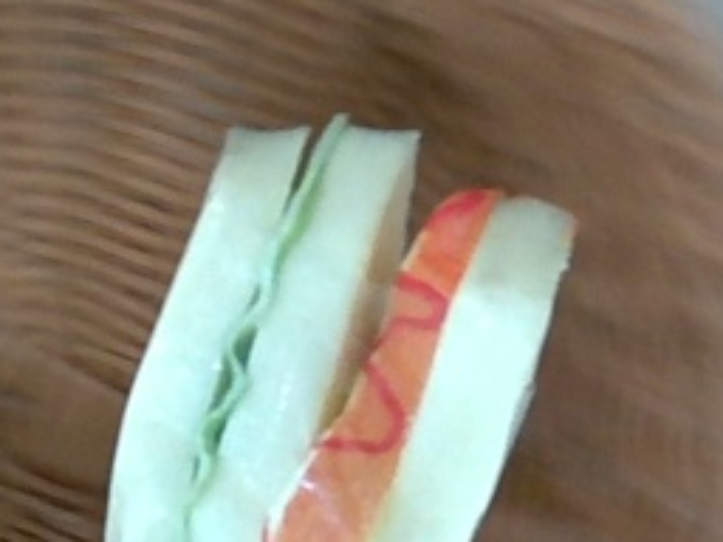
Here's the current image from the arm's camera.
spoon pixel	not in frame
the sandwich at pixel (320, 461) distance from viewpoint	0.129 metres
